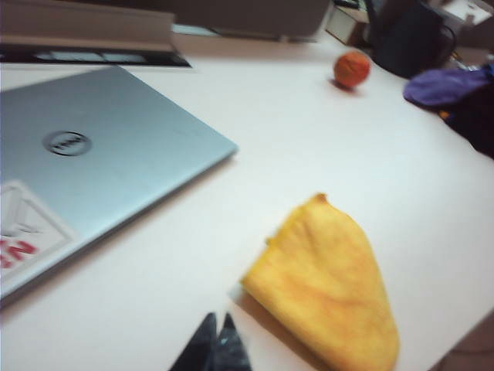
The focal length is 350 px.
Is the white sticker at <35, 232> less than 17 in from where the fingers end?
Yes
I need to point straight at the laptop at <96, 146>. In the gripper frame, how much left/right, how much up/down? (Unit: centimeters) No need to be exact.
It's 16 cm left and 7 cm down.
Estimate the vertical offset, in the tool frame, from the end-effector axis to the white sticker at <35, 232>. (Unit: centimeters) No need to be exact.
Go 9 cm down.
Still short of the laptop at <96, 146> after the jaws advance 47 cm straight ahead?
No
